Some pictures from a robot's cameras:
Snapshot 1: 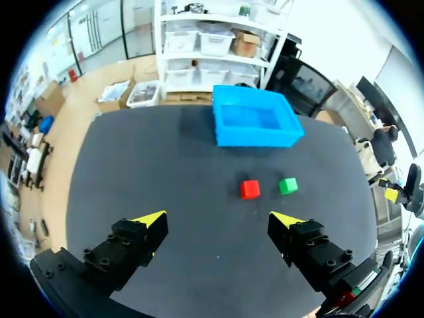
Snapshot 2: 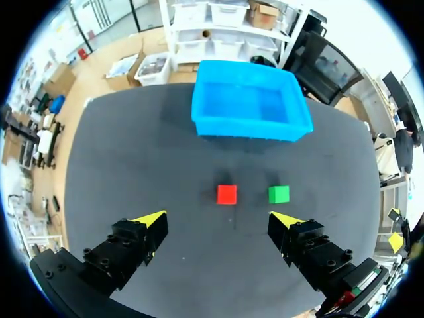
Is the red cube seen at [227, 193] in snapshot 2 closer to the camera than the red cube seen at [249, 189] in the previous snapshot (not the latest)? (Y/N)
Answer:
Y.
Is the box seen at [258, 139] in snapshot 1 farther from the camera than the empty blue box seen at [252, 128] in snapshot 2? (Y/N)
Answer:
Y.
